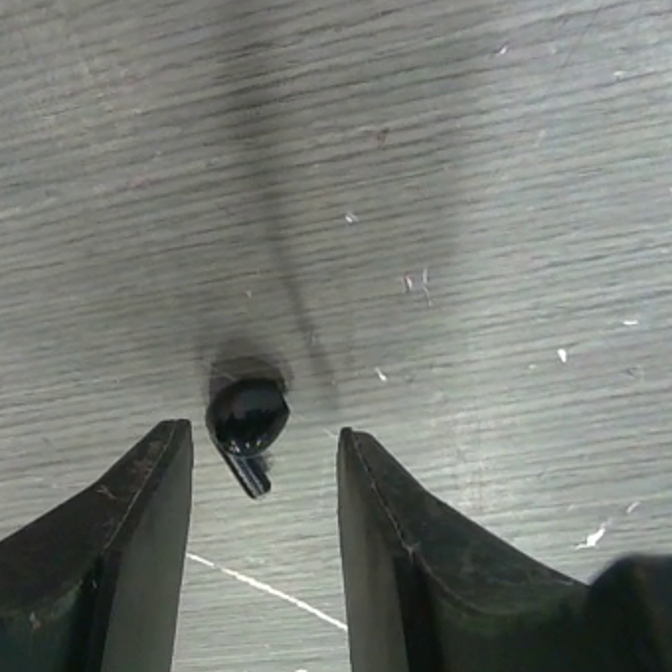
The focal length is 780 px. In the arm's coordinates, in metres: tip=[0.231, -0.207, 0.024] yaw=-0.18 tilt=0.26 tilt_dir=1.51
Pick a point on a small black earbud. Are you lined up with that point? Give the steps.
Small black earbud: at (246, 421)
Going straight down, the gripper lands at: (261, 418)
Gap right in the image ≈ -0.003 m
Gap up in the image ≈ -0.001 m
Image right, in the arm's axes = (cos(yaw), sin(yaw)) = (cos(-0.18), sin(-0.18)) = (0.984, -0.179)
Image up, in the arm's axes = (-sin(yaw), cos(yaw)) = (0.179, 0.984)
Move = gap right · image right + gap up · image up = -0.003 · (0.984, -0.179) + (-0.001) · (0.179, 0.984) = (-0.003, 0.000) m
Goal = tip + move = (0.231, -0.207) + (-0.003, 0.000) = (0.228, -0.207) m
Distance to move = √((-0.003)² + 0.000²) = 0.003 m
Lined up (within 0.02 m)? 0.003 < 0.02, so yes
